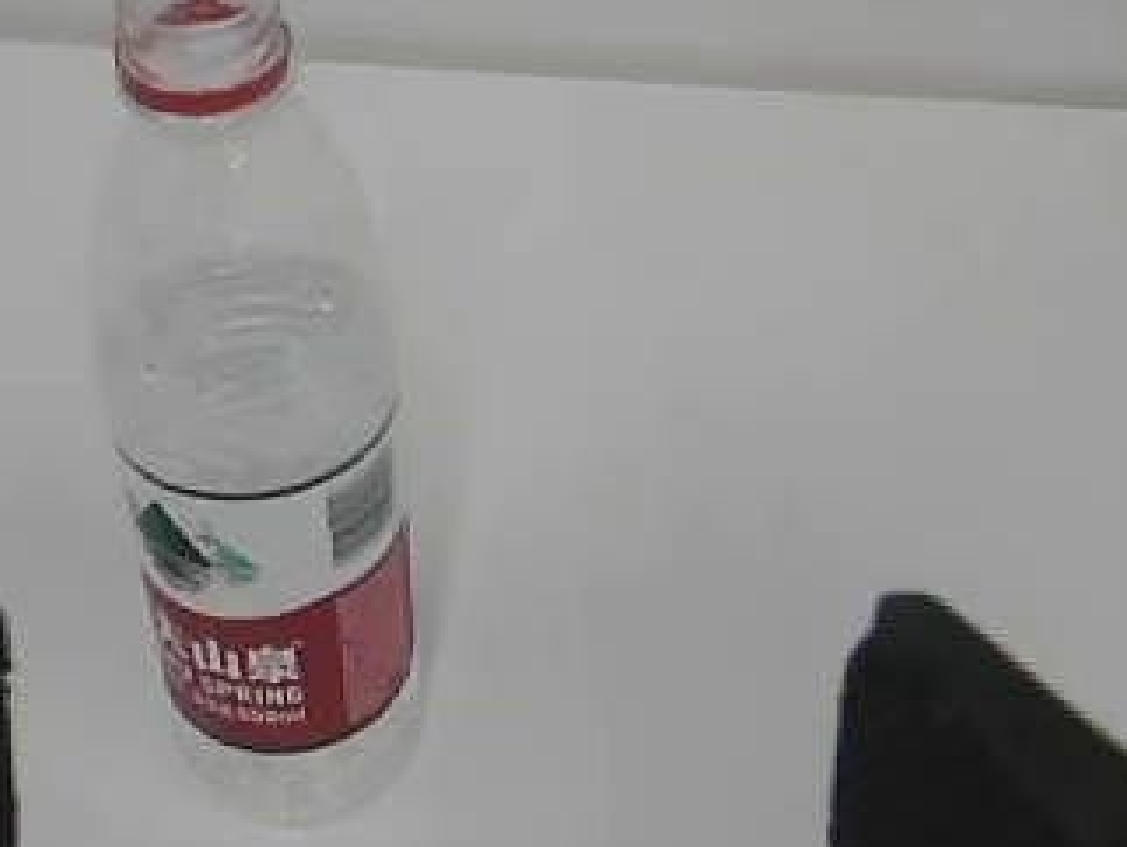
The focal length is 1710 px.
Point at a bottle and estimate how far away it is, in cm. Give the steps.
Location: (246, 348)
Edges: (106, 403), (393, 362)
Span in the image = √((393 − 106)² + (403 − 362)²) = 290 px
True span ≈ 5.8 cm
Distance = focal length × true span / span in the image = 1710 × 5.8 / 290 = 34.2 cm
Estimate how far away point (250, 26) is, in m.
0.309
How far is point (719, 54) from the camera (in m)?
0.661
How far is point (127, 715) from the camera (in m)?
0.452
